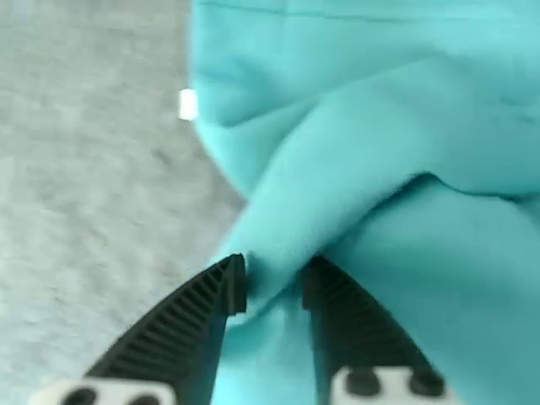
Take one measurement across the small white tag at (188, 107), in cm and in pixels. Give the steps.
Physical size ≈ 1.5 cm
Edge pixels: (188, 89), (188, 121)
Size in the image = 121 - 89 = 32 px
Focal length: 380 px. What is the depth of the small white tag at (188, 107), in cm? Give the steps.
Depth = focal length × physical size / size in the image = 380 × 1.5 / 32 = 17.8 cm
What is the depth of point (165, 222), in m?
0.193
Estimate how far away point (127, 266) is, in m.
0.202
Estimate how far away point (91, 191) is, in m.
0.206
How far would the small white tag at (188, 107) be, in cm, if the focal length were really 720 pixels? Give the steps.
Depth = focal length × physical size / size in the image = 720 × 1.5 / 32 = 33.8 cm
